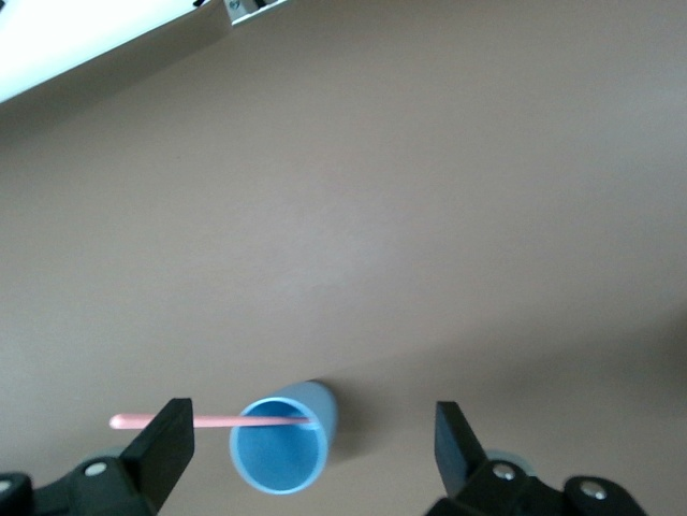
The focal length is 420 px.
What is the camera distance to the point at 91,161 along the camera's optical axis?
49.3 centimetres

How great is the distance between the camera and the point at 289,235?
0.447 metres

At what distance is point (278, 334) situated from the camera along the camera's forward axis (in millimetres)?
445

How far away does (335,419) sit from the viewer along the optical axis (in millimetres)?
403

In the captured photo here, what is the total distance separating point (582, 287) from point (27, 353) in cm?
62.6

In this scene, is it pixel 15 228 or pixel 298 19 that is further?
pixel 15 228

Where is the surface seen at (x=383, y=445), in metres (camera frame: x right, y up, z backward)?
(0.038, -0.189, -0.421)

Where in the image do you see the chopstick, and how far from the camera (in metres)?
(220,421), 0.326 metres

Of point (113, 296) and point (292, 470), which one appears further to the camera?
point (113, 296)

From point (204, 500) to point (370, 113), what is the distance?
1.496ft

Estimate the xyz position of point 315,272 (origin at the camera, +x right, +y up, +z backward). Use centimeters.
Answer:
(-3.3, -1.4, -44.1)

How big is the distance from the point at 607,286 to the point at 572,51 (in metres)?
0.233

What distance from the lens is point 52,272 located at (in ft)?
1.629

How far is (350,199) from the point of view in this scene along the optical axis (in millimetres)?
438

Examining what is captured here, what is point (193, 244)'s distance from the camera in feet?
1.529

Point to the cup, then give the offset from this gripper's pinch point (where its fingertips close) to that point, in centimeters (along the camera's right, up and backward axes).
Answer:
(282,448), offset (-4.8, -11.5, -21.9)

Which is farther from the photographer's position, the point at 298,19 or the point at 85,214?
the point at 85,214

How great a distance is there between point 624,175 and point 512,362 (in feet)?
0.683

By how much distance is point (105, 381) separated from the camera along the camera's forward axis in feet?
1.567
